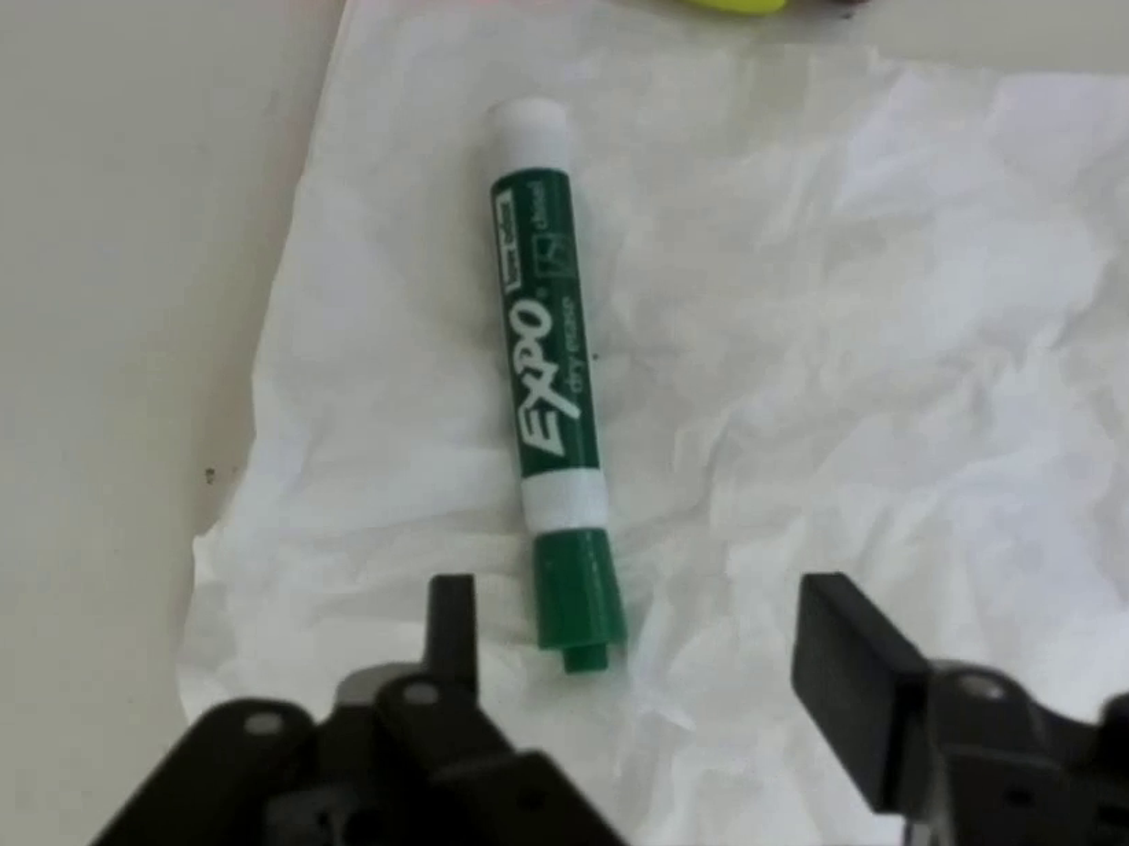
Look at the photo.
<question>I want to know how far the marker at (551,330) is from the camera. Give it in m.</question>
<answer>0.198 m</answer>
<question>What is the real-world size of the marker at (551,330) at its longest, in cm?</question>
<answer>11.8 cm</answer>
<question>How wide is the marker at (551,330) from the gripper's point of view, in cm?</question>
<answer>1.6 cm</answer>
